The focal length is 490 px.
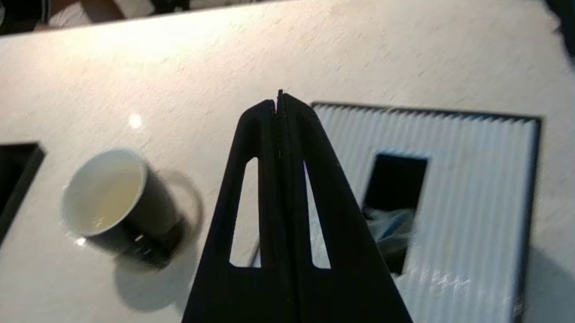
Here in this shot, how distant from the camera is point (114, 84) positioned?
2.167 ft

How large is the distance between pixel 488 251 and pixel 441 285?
0.088 feet

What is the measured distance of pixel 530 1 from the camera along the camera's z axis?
1.628 feet

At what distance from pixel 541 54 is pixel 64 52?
0.661 m

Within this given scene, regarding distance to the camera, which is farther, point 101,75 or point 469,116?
point 101,75

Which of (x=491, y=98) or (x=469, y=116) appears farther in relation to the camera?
(x=491, y=98)

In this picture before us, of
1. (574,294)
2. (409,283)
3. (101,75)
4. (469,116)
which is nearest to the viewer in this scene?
(409,283)

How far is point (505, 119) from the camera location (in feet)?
0.887

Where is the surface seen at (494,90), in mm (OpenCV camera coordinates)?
(187, -65, 460)

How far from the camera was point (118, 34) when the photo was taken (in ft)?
2.362

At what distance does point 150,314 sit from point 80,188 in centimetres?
13.5

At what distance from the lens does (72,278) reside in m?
0.507

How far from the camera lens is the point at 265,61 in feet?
1.901

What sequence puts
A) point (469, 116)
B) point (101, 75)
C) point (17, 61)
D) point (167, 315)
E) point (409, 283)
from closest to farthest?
point (409, 283) → point (469, 116) → point (167, 315) → point (101, 75) → point (17, 61)

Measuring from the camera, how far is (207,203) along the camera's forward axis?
0.498 m

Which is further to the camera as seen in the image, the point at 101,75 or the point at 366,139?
the point at 101,75

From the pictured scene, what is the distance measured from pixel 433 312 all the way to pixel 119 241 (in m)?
0.278

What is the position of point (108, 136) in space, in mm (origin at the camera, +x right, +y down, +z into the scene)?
(-229, -32, 606)

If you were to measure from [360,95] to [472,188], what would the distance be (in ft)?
0.866

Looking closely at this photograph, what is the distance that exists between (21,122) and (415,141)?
2.042 feet

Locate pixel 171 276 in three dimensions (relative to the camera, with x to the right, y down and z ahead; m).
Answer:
(-0.112, 0.111, 0.471)

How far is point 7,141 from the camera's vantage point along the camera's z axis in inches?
26.61

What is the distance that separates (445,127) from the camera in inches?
11.02
